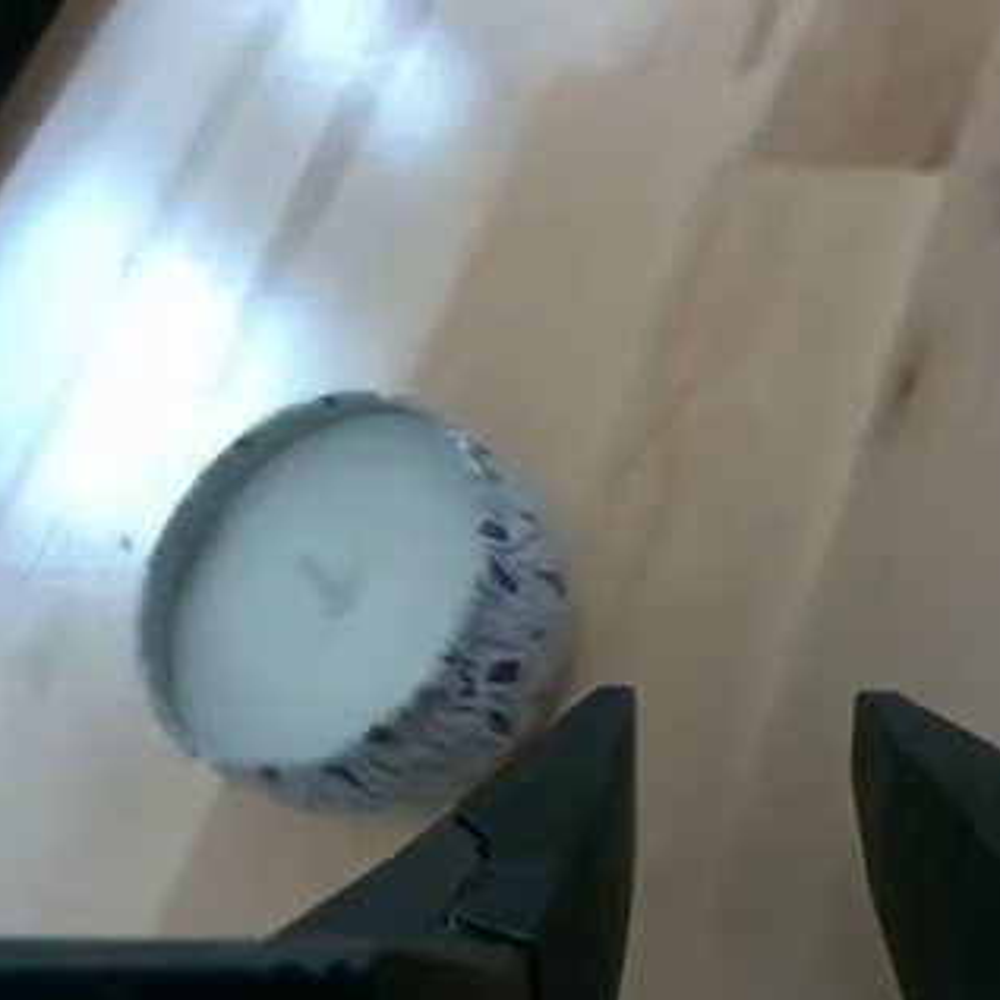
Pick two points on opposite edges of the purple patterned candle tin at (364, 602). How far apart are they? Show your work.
Real span ≈ 5.6 cm
Edges: (249, 784), (469, 438)
Apparent span = sqrt((469 - 249)^2 + (784 - 438)^2) = 410 px
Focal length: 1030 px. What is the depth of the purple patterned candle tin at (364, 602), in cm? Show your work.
Distance from the camera = focal length * real span / apparent span = 1030 * 5.6 / 410 = 14.1 cm
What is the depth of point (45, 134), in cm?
27.8
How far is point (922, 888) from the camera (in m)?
0.086
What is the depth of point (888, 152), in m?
0.184
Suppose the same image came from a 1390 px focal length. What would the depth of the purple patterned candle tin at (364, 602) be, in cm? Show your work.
Distance from the camera = focal length * real span / apparent span = 1390 * 5.6 / 410 = 19.0 cm
